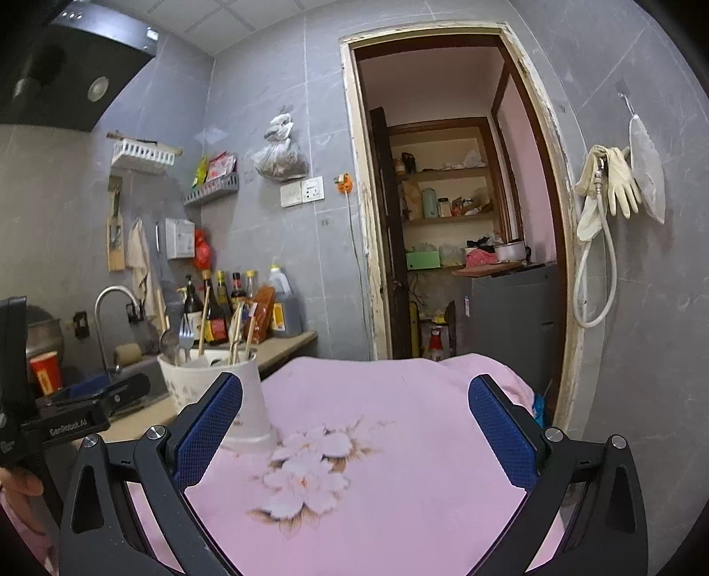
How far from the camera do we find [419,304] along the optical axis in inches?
83.29

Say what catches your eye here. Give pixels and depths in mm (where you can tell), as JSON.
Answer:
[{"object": "pink flowered cloth", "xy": [399, 466], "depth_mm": 254}, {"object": "range hood", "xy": [66, 63]}]

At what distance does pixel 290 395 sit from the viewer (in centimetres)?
45.9

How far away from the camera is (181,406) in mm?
313

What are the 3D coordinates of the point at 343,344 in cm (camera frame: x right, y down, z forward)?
(-2.9, 16.6, 93.5)

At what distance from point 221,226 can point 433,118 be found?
1.797 metres

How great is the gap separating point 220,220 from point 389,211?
39.46 inches

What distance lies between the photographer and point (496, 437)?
0.259 feet

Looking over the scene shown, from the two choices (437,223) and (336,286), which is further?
(437,223)

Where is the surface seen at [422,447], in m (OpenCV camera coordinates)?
(0.083, 0.180, 0.280)

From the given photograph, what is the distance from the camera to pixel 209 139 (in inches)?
39.69

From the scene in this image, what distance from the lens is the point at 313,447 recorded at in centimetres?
30.2

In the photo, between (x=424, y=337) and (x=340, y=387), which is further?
(x=424, y=337)

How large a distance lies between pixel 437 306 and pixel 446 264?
0.359m

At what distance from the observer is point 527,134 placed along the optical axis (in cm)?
106.6

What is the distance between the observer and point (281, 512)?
18.9cm

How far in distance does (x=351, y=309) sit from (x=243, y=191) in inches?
25.09

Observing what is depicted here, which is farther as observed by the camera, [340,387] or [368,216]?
[368,216]
